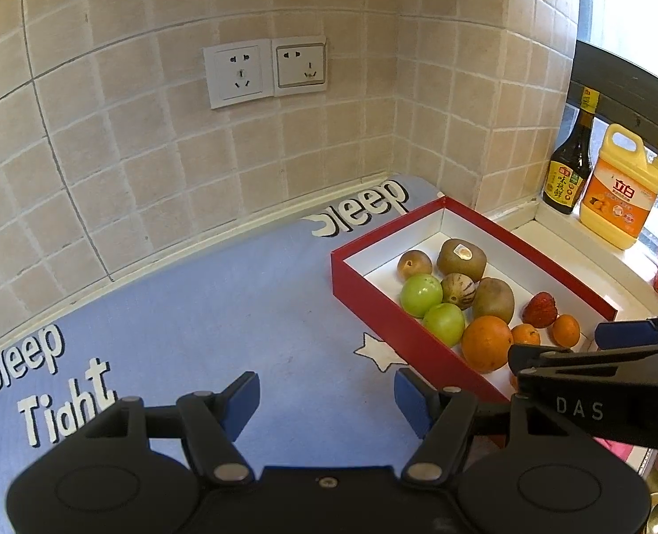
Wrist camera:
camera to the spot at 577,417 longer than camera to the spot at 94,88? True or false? false
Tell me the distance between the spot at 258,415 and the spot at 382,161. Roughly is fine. 18 in
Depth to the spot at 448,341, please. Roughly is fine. 13 in
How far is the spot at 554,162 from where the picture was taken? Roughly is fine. 20 in
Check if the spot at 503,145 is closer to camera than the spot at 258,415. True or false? false
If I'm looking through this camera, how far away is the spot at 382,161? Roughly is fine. 23 in
